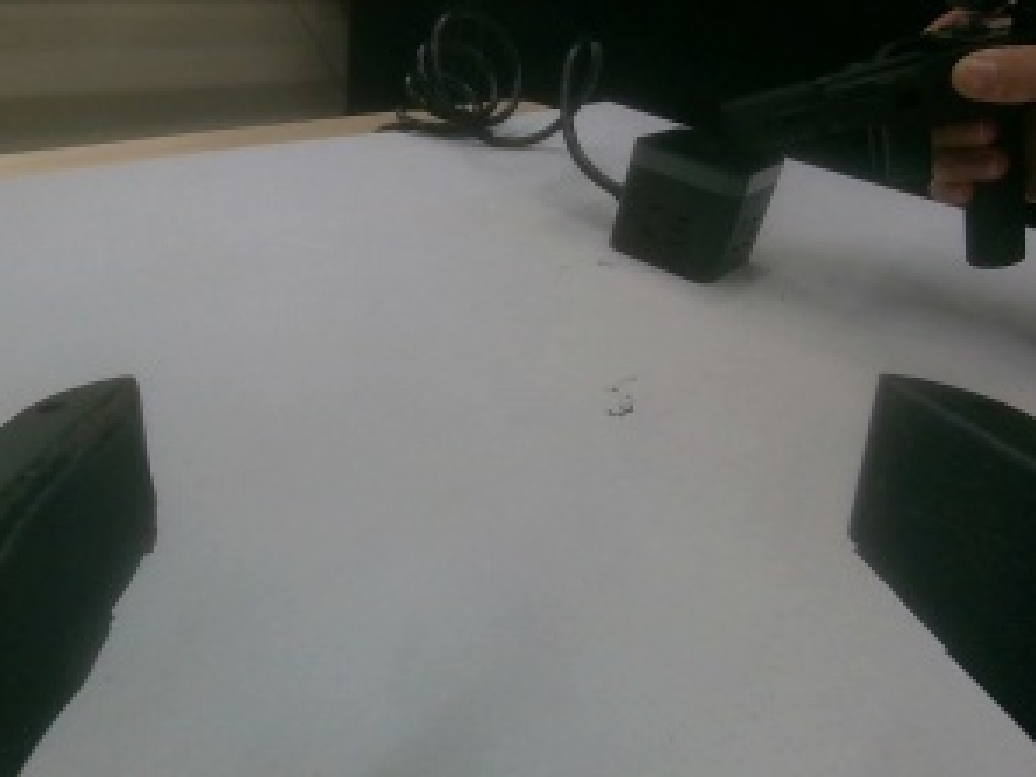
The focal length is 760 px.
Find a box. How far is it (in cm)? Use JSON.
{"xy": [698, 201], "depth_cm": 35.5}
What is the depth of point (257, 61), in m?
1.694
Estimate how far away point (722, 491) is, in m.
0.239
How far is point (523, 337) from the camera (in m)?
0.307
